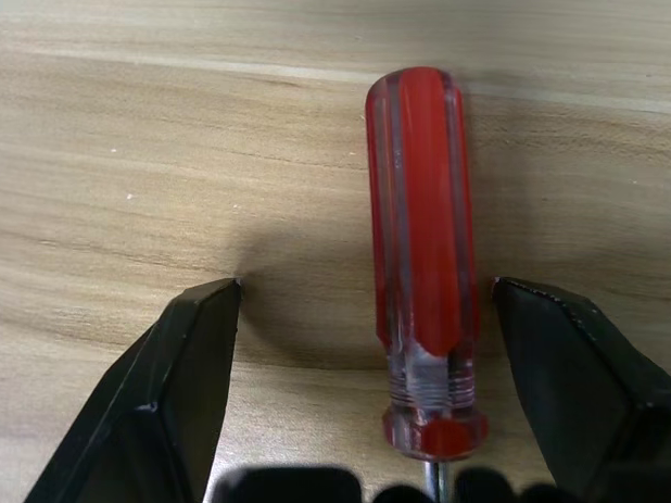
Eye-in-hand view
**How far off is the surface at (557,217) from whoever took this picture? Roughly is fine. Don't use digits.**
Eleven centimetres.

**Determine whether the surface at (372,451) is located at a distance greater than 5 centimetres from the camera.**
Yep.

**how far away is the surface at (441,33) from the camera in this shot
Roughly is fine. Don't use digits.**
Twelve centimetres.

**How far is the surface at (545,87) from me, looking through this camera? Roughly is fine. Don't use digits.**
Eleven centimetres.

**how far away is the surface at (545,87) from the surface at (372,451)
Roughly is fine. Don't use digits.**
Ten centimetres.

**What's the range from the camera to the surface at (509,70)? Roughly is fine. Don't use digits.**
Eleven centimetres.

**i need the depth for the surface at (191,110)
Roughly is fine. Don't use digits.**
Twelve centimetres.

